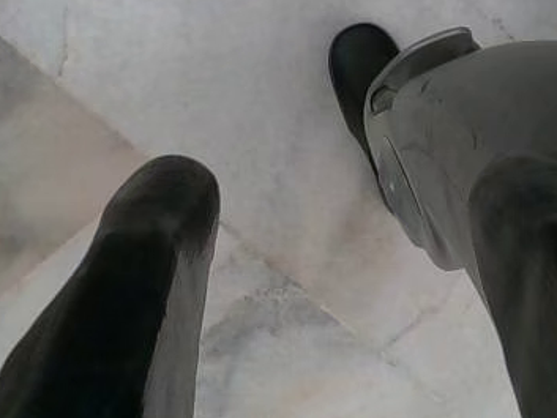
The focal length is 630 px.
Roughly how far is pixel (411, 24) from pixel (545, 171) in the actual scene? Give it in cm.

Approximately 51.4 cm.

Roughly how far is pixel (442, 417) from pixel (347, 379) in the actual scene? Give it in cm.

Approximately 11.3 cm.

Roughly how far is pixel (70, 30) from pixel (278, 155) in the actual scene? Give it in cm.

Approximately 22.9 cm.

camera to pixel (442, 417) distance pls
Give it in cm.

Approximately 68.9 cm.

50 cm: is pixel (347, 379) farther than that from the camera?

Yes.

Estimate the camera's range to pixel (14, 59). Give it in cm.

Approximately 59.4 cm.

